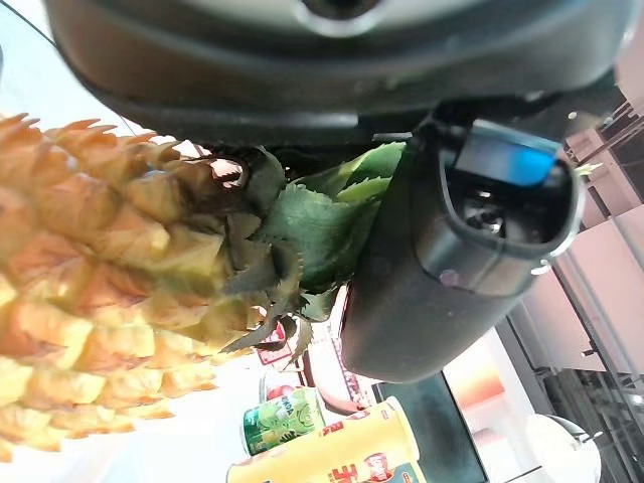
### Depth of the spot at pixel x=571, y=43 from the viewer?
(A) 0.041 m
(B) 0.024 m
A

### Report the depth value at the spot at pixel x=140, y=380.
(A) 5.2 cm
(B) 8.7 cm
B

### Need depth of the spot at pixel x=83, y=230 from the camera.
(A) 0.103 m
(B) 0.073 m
B

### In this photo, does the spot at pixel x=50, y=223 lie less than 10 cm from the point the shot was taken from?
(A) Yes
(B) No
A

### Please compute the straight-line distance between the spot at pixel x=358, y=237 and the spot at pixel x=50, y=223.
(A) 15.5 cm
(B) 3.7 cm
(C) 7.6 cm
C

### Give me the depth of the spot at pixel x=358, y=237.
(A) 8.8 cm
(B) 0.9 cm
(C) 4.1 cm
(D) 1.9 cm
A

